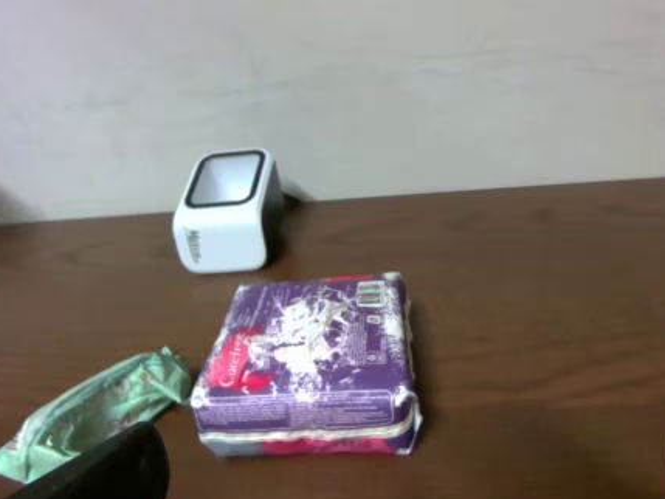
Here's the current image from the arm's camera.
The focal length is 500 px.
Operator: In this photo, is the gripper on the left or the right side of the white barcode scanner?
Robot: right
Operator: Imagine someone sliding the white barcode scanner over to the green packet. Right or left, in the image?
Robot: left
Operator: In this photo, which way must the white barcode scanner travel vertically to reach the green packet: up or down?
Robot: down
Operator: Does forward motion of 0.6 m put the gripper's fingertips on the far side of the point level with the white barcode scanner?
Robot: yes
